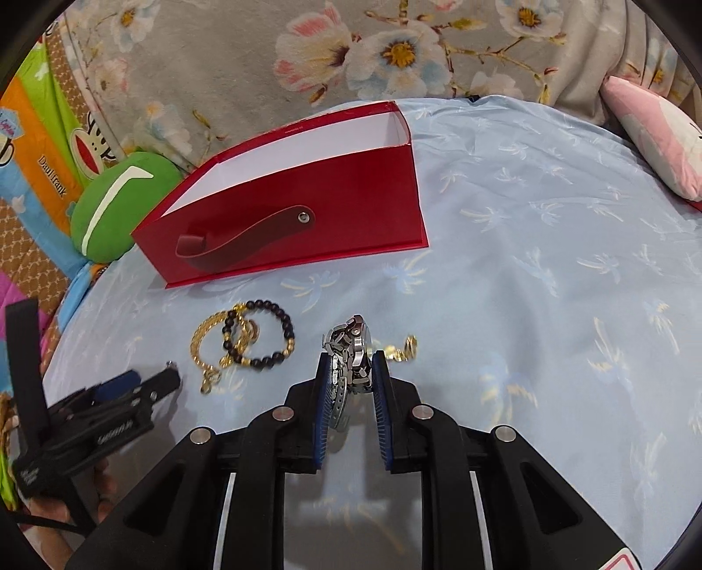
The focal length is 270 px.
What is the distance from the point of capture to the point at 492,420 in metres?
0.121

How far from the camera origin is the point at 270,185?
197 millimetres

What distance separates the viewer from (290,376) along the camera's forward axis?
0.174m

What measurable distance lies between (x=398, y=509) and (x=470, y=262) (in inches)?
7.04

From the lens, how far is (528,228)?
212mm

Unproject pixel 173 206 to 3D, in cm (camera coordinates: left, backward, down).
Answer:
(26.1, -31.7, -12.8)

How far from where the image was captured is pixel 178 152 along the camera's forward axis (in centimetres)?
55.2

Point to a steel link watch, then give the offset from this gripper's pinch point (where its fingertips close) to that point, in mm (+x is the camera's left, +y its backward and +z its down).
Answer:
[351, 350], offset (2, 6, -11)

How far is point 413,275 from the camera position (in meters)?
0.207

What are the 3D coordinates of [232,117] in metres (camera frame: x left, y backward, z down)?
(0.285, -0.498, -0.421)

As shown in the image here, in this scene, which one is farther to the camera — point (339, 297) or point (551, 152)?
point (551, 152)

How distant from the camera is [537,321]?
0.494ft

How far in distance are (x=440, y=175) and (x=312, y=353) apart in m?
0.266

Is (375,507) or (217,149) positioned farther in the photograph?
(217,149)

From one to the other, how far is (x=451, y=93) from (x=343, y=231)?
1.684ft

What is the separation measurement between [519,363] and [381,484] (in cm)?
10.4

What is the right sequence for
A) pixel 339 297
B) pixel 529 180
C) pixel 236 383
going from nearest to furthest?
1. pixel 236 383
2. pixel 339 297
3. pixel 529 180

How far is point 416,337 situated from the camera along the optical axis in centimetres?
17.0
